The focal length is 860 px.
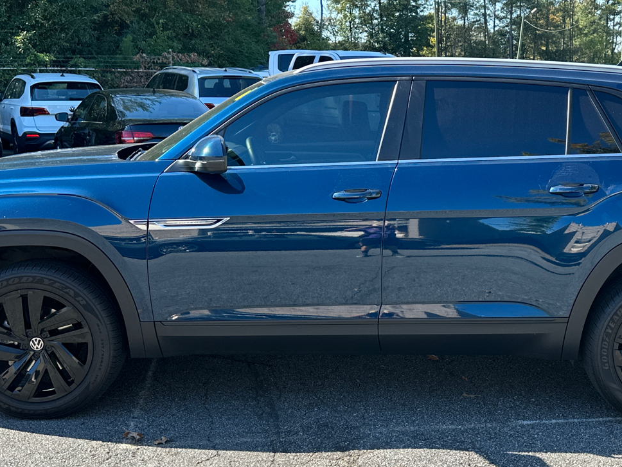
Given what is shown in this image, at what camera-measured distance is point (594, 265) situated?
13.6 feet

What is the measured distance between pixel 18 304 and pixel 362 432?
1.83m

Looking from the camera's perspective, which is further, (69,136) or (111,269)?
(69,136)

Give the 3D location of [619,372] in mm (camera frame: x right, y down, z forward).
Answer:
(1544, 696, 4216)

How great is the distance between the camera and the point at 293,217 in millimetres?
4187

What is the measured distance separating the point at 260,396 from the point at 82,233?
132 cm

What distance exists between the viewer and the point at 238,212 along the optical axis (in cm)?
422

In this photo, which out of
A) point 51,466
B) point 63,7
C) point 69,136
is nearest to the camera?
point 51,466

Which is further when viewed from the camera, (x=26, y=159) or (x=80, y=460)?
(x=26, y=159)

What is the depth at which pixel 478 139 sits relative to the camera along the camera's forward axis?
14.0ft

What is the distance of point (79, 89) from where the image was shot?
16448mm

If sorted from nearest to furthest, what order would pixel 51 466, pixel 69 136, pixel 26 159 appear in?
pixel 51 466, pixel 26 159, pixel 69 136

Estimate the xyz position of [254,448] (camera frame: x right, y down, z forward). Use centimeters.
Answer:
(-27, 102, 414)

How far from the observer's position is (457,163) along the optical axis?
13.8 feet

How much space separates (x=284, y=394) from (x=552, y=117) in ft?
6.82

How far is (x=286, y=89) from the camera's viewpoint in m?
4.43

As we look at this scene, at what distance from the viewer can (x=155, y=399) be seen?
4.79m

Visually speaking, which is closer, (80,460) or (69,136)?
(80,460)

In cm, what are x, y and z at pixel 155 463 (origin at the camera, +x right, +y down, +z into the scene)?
(-71, 105, 401)

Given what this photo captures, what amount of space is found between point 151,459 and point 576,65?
295 cm

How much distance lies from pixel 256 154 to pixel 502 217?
1.28m

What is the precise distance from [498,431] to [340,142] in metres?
1.65

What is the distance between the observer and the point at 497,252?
4.14 metres
